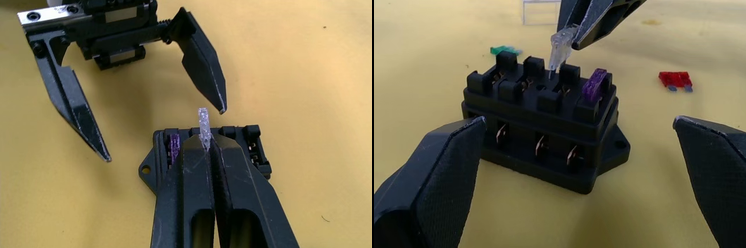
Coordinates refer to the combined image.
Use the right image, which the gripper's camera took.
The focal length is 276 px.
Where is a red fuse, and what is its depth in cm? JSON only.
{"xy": [676, 80], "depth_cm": 19.1}
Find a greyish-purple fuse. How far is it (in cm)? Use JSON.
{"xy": [595, 84], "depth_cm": 11.5}
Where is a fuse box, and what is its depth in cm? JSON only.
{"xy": [540, 125], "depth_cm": 12.0}
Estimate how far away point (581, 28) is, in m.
0.11
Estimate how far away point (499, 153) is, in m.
0.13
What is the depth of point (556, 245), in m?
0.10
